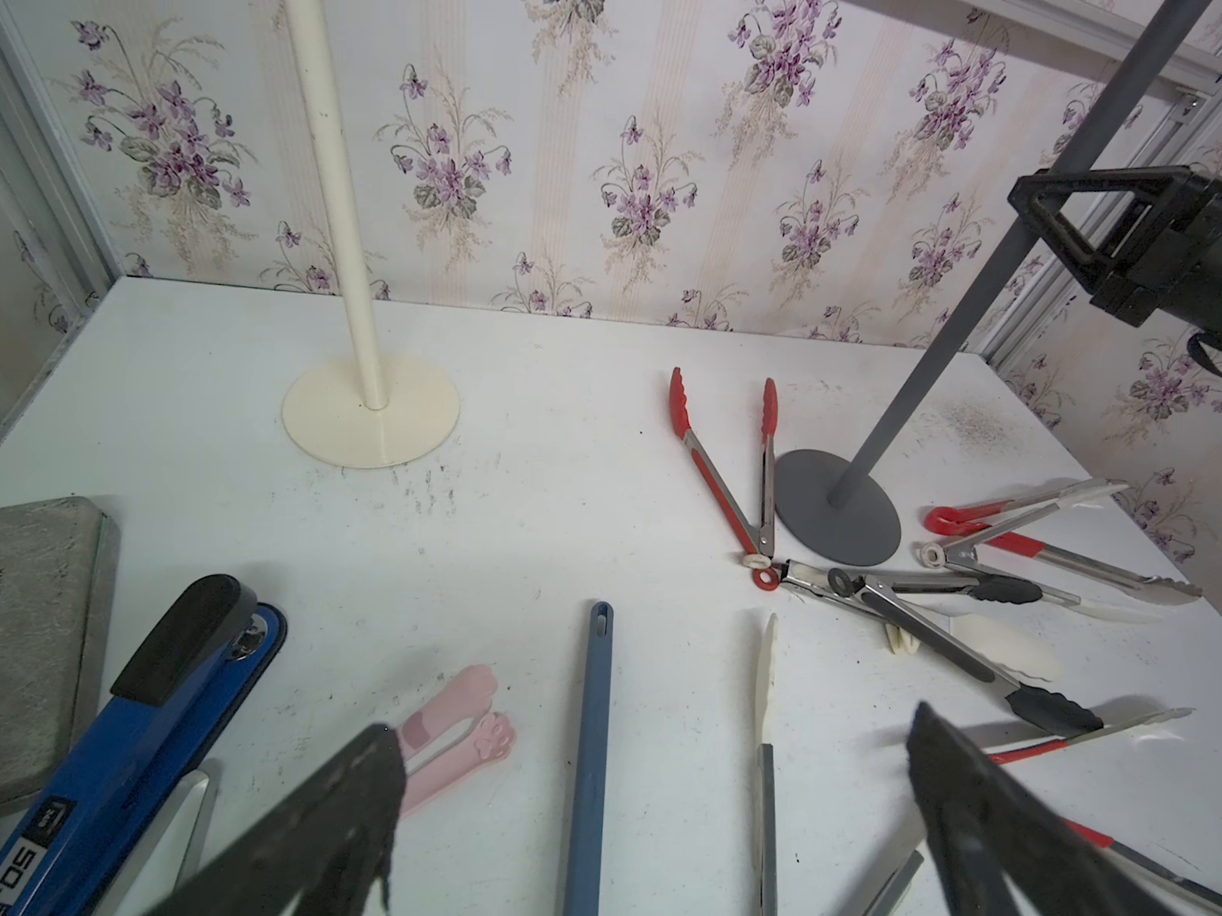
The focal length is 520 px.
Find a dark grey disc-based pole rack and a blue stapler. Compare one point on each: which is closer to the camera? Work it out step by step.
Dark grey disc-based pole rack: pixel (832, 504), depth ≈ 51.7 cm
Blue stapler: pixel (198, 663), depth ≈ 26.6 cm
Depths: 26.6 < 51.7
Answer: blue stapler
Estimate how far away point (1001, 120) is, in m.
0.633
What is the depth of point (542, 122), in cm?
51.5
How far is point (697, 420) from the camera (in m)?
0.563
